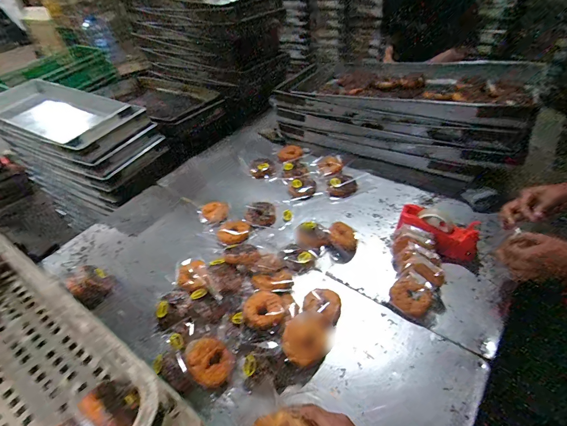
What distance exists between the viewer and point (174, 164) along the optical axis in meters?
1.460

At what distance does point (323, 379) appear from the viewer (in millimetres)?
663

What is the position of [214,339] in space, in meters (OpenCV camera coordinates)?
(-0.154, 0.281, 0.700)

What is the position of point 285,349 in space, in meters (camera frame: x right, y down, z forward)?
(0.004, 0.295, 0.680)

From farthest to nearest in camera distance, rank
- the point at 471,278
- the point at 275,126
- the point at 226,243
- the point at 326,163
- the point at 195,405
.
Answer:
1. the point at 275,126
2. the point at 326,163
3. the point at 226,243
4. the point at 471,278
5. the point at 195,405

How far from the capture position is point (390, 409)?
2.039 ft

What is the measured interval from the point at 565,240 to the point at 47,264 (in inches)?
51.01

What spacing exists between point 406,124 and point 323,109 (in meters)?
0.301

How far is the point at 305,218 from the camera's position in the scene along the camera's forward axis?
965mm

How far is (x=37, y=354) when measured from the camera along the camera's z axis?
1.622 feet

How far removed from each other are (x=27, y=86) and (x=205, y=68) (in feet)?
4.258

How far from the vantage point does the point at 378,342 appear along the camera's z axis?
699mm

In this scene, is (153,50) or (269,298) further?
(153,50)

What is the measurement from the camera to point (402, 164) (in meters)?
1.098

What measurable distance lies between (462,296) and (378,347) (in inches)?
9.64

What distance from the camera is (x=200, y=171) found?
1317mm

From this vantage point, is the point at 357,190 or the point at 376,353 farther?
the point at 357,190

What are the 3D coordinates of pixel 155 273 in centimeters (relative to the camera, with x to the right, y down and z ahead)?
(-37.0, 17.4, 91.3)

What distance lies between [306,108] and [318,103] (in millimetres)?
65

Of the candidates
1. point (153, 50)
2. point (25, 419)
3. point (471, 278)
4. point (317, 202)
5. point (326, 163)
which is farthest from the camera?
point (153, 50)

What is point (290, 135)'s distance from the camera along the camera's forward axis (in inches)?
49.89

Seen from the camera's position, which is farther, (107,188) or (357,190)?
(107,188)

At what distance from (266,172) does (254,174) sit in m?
0.060
